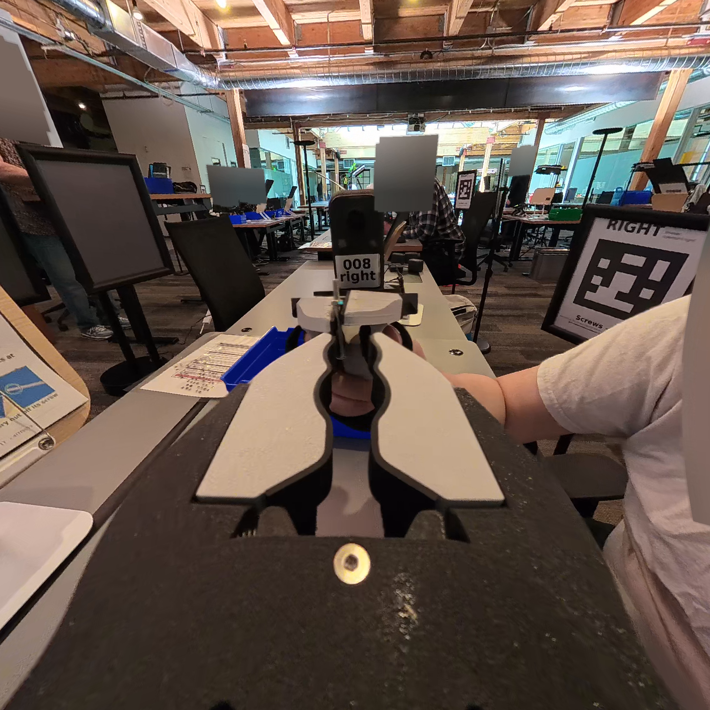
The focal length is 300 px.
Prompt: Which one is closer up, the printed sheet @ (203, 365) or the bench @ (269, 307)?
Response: the printed sheet

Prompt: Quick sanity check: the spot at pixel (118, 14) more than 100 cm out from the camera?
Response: yes

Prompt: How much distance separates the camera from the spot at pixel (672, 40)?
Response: 413.2 cm

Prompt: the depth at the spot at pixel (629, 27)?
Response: 386.5 cm

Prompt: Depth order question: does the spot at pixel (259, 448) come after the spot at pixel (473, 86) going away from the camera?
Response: no

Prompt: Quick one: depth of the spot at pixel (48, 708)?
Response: 3.7 cm

